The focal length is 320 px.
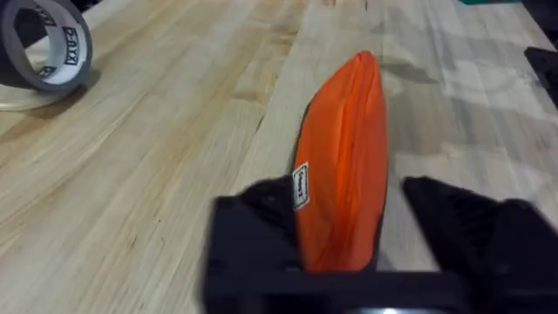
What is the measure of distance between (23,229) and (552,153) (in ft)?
1.766

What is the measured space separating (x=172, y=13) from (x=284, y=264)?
1.664ft

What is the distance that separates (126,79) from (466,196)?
371 millimetres

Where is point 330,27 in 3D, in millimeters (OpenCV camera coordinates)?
(89, -220, 526)

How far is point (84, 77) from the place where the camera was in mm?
374

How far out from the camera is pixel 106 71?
0.386 m

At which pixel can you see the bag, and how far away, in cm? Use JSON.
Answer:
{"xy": [345, 166], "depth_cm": 19.9}

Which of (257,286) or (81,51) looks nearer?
(257,286)

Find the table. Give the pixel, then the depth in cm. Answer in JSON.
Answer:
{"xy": [157, 157], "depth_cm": 30.5}

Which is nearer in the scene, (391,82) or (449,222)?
(449,222)

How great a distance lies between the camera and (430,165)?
337 millimetres

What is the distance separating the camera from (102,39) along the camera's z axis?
0.431m

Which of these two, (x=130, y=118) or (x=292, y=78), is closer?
(x=130, y=118)

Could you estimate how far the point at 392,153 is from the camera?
1.129 feet

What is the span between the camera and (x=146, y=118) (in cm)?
33.9

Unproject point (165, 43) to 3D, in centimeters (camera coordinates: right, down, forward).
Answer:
(-15.5, -16.3, 44.3)

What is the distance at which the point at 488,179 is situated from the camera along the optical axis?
334 millimetres

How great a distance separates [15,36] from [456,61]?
21.84 inches

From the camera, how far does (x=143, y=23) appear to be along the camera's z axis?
0.474 meters
